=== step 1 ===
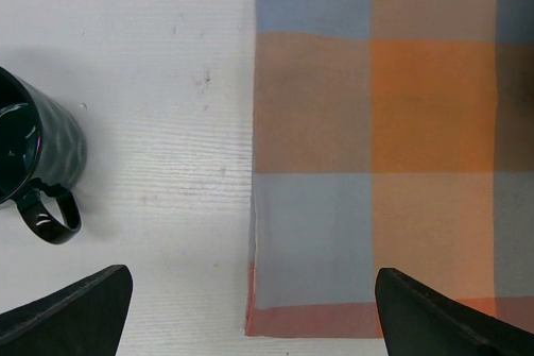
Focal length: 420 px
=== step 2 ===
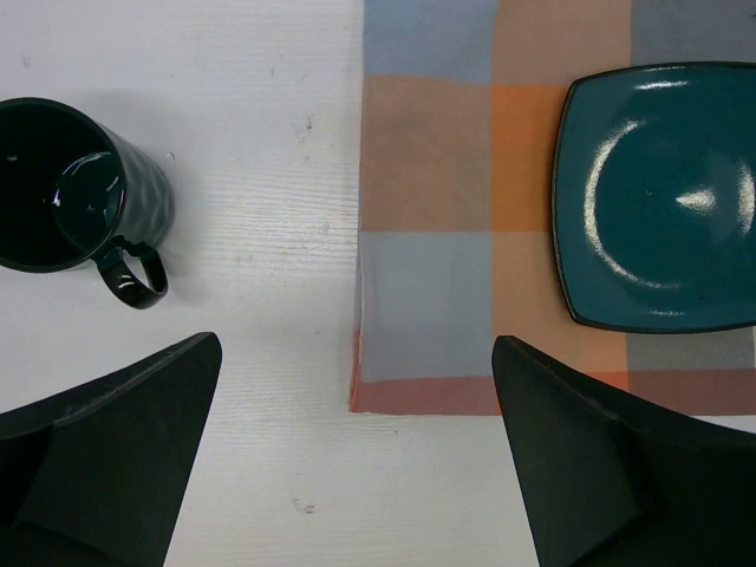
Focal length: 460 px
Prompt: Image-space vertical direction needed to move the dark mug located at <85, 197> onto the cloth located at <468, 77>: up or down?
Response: Up

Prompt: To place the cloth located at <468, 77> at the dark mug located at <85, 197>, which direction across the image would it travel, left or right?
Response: Left

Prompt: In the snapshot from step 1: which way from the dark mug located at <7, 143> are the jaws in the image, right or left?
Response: Right

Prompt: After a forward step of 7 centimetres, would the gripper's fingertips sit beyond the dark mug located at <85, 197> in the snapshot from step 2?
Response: No

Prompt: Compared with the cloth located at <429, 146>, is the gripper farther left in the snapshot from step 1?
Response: Yes

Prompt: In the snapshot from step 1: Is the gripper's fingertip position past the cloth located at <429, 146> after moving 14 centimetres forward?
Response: No

